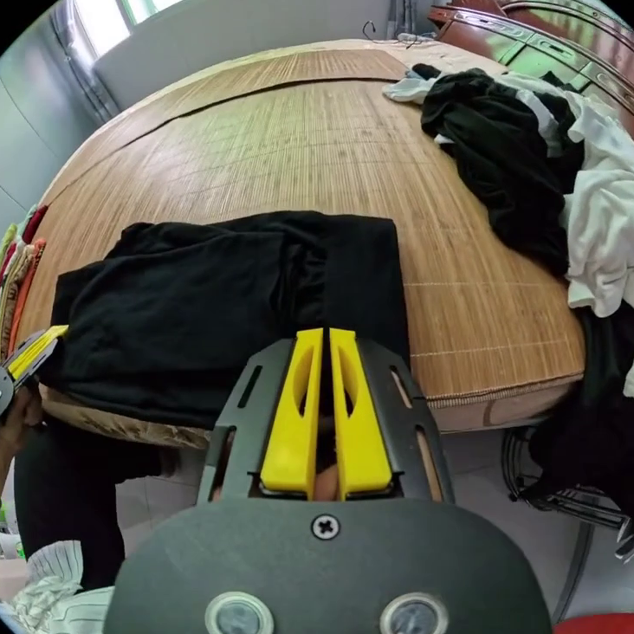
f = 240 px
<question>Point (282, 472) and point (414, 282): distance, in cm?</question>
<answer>~21.3 cm</answer>
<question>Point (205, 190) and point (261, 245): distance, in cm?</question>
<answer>~20.6 cm</answer>
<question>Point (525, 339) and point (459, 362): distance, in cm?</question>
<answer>~8.6 cm</answer>
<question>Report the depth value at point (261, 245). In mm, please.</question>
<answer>Depth: 233 mm.</answer>
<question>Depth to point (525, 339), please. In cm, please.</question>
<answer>Close to 18.7 cm.</answer>
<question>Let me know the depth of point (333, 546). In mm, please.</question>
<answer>It's roughly 36 mm from the lens.</answer>
